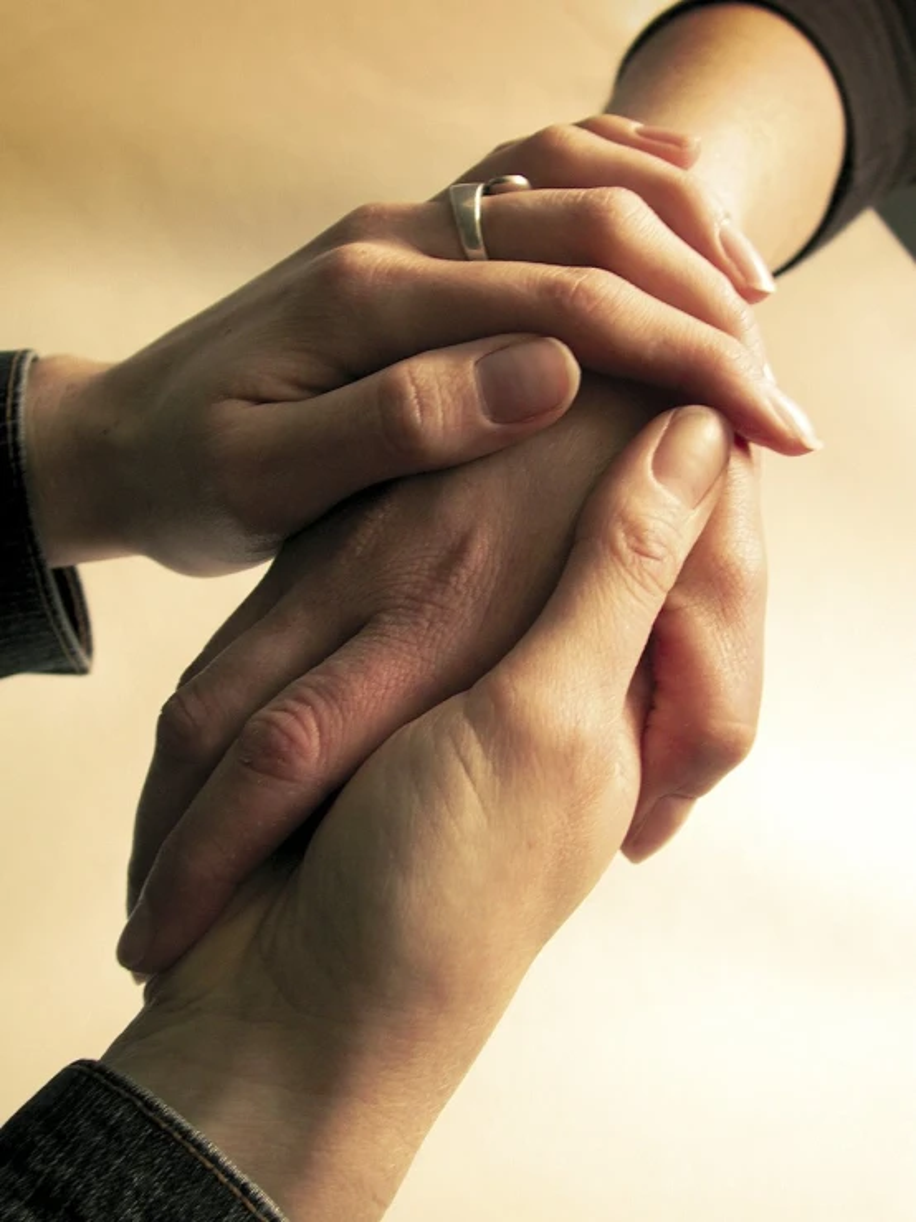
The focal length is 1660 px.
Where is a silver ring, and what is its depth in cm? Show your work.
Pixel: (472, 209)
Opposite edges: (462, 248), (503, 174)
Size in the image = sqrt((503 - 462)^2 + (248 - 174)^2) = 85 px
Actual size: about 1.7 cm
Depth = focal length * actual size / size in the image = 1660 * 1.7 / 85 = 33.2 cm
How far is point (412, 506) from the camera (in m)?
0.322
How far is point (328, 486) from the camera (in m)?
0.320
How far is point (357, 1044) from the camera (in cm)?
25.9
